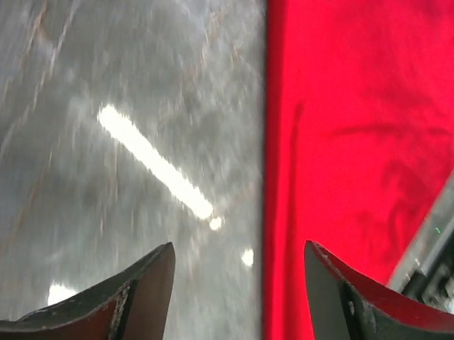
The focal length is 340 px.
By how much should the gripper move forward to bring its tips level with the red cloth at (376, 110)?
161mm ahead.

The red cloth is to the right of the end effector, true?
Yes.

